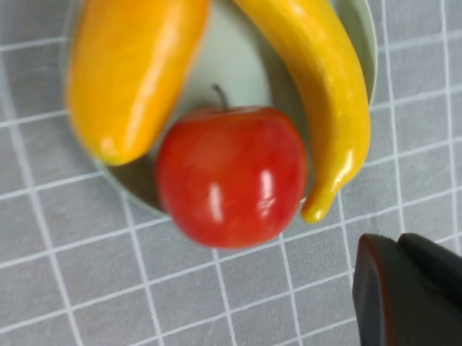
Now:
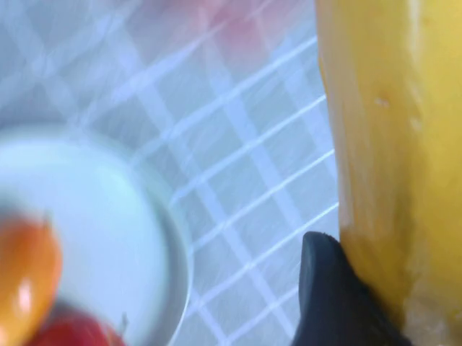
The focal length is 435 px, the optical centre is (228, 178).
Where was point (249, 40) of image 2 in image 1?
out of view
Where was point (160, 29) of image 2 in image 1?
out of view
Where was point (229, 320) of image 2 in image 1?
[357, 188]
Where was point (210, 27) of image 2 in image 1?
out of view
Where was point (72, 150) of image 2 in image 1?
out of view
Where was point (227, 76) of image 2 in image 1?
out of view
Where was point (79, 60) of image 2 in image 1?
out of view
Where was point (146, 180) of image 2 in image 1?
out of view
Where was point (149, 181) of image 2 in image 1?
out of view
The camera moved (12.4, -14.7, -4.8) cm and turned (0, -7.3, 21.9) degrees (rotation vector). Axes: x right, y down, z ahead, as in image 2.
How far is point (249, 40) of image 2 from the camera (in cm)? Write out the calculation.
Match in image 1: out of view, so can't triangulate
Depth ≈ 32.0 cm
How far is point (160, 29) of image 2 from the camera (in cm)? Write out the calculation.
Match in image 1: out of view, so can't triangulate
Depth ≈ 30.6 cm
